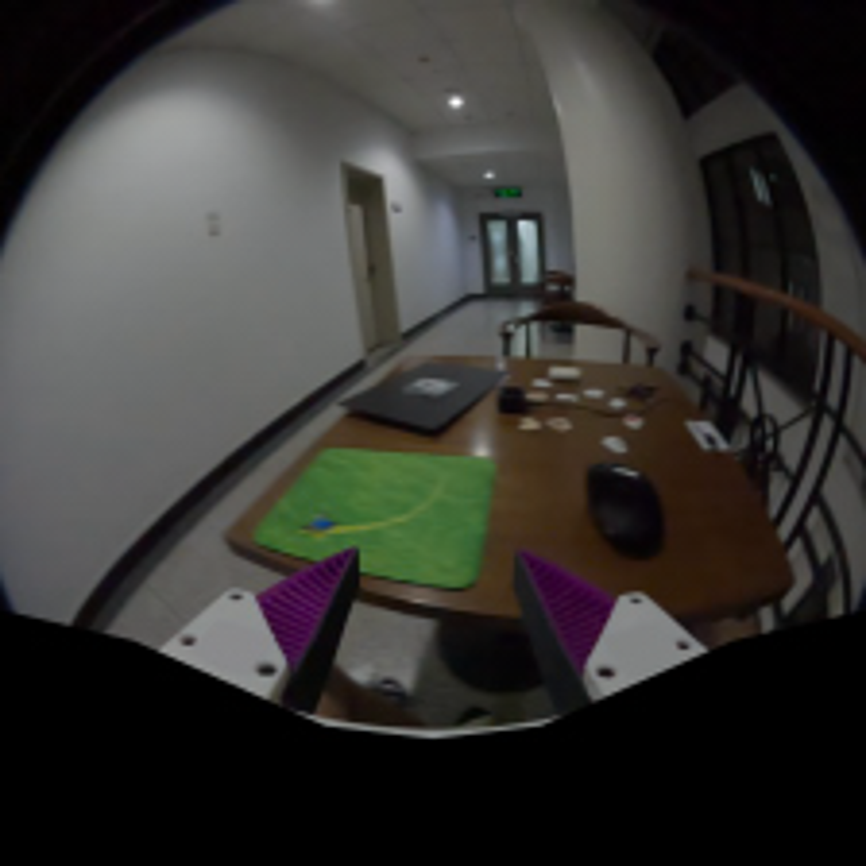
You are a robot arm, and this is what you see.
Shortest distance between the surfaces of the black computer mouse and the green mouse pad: 10.4 centimetres
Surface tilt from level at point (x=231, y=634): 26°
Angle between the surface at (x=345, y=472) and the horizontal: 0°
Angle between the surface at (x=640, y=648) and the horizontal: 25°
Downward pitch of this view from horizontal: 29°
